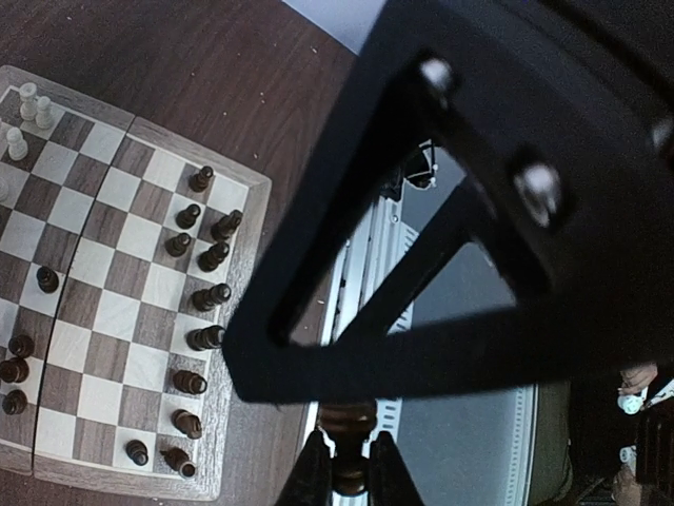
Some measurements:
Q1. How far does the camera sit from the surface at 521,102?
(A) 2.3 inches
(B) 1.5 inches
A1. B

Q2. How far does the camera sit from the surface at 290,278?
(A) 0.3 inches
(B) 2.5 inches
(C) 0.6 inches
(D) 1.2 inches
A2. B

Q3. How far does the camera sit from the surface at 433,254?
(A) 2.2 inches
(B) 4.6 inches
A3. B

